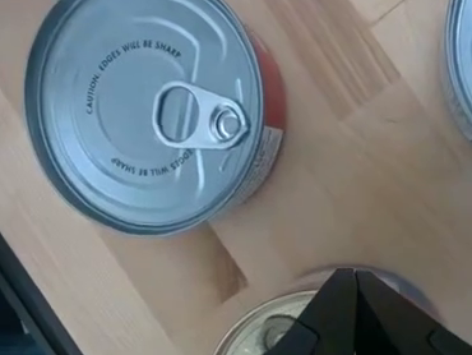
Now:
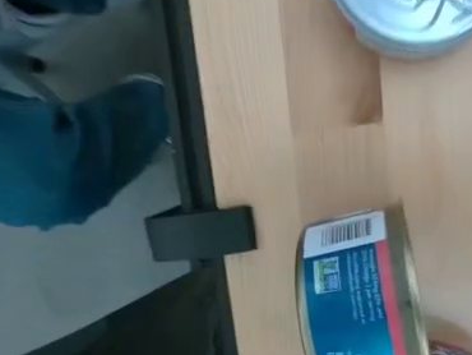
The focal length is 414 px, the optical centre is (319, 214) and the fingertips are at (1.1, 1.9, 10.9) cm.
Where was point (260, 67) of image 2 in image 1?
[110, 287]
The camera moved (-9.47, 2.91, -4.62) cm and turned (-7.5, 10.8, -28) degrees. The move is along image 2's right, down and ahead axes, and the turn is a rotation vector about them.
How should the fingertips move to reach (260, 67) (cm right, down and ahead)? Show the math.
Match in image 1: (110, 287)
Lens distortion: small
With the camera's turn undone = (110, 287) rotated by (7.5, -10.8, 28) degrees = (5, 99)
Shift in x = 5 - 260 = -255 px
Pixels from centre = 5 - 319 = -314 px
Depth = (focal length * move right - pixels from centre * move ahead) / shift = (414 * (-9.47) - (-314) * (-4.62)) / (-255) = (-3920.58 - 1450.68) / (-255) = -5371.26 / (-255) = 21.1 cm
Right of the camera = (x - centre x) * depth / focal length = (260 - 319) * 21.1 / 414 = -3.0 cm
Down from the camera = (y - centre y) * depth / focal length = (67 - 214) * 21.1 / 414 = -7.5 cm
Offset = (right, down, depth) - fingertips = (-3.0, -7.5, 21.1) - (1.1, 1.9, 10.9) = (-4.1, -9.4, 10.2) cm
Between the fingers? no
